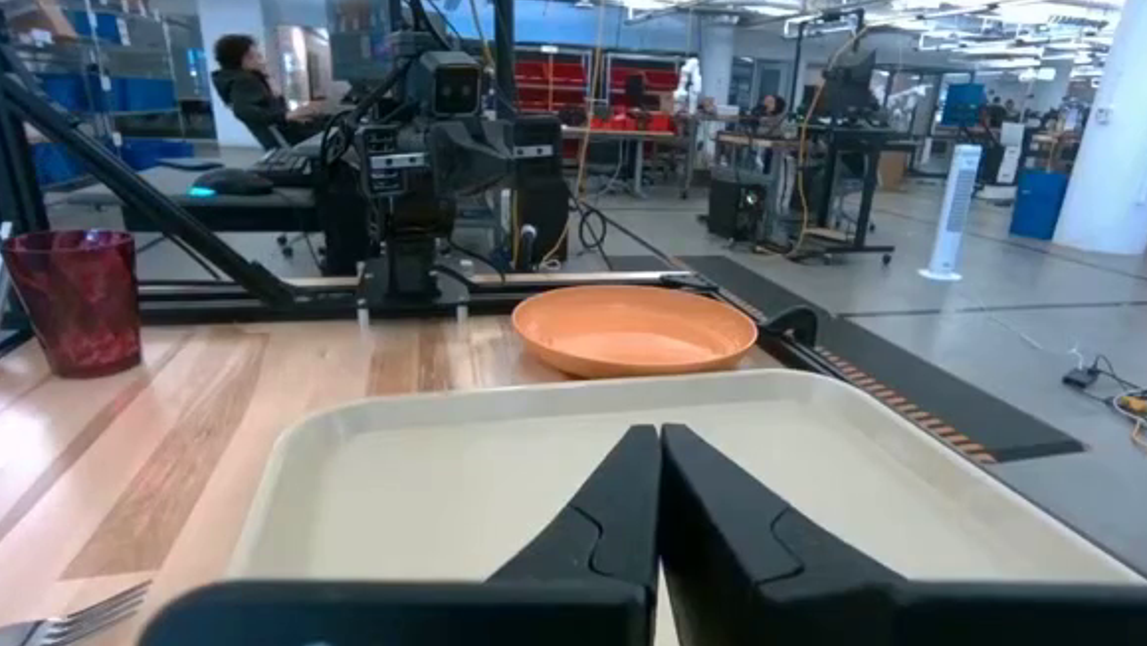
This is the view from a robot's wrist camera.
> camera to the fork distance pls
(Unit: centimeters)
29.9
> Please tell me how long the small red faceted translucent cup is. (Unit: centimeters)
13.3
